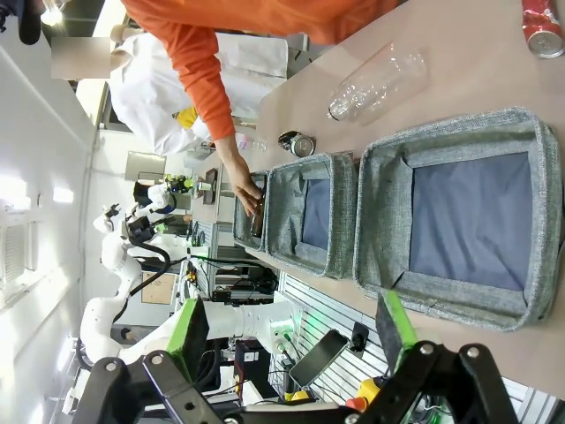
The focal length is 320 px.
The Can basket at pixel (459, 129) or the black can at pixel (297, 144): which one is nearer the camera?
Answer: Can basket
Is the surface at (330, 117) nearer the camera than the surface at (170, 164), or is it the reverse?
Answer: surface at (330, 117)
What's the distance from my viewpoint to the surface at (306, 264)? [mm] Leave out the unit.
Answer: 673
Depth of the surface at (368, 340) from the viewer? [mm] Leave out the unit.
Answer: 737
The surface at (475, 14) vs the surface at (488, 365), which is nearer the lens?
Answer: surface at (488, 365)
